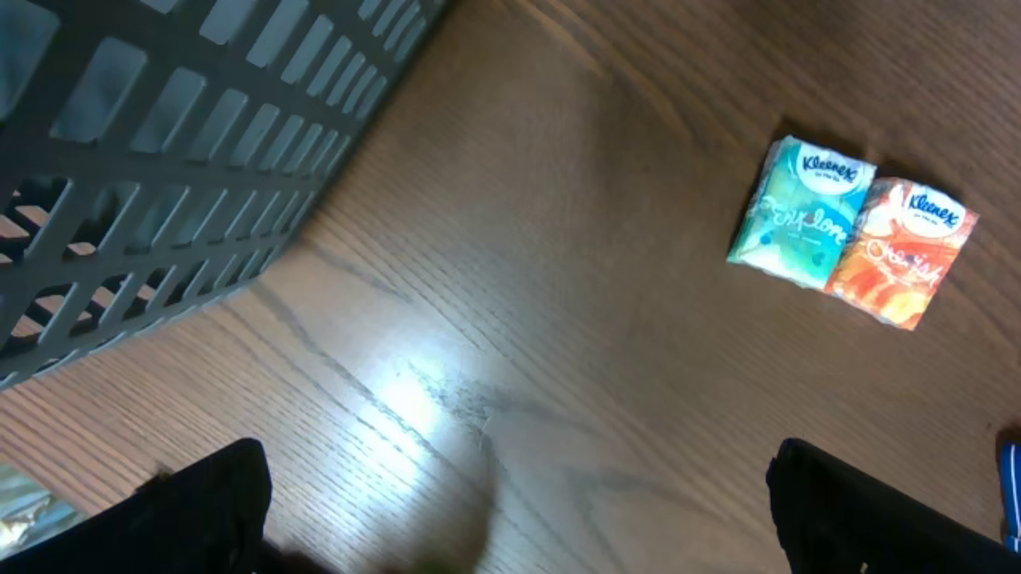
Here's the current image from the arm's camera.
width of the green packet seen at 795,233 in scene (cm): 5.5
